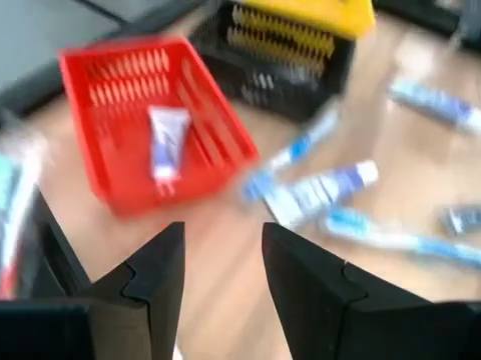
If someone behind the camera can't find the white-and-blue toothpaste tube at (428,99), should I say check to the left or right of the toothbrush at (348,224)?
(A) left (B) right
B
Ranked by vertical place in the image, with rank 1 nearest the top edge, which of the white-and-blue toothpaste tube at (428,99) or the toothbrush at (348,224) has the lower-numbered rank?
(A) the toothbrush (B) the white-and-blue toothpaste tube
B
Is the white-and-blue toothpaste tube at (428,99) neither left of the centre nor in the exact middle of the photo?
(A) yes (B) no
A
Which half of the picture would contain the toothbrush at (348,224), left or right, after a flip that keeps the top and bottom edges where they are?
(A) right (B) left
B
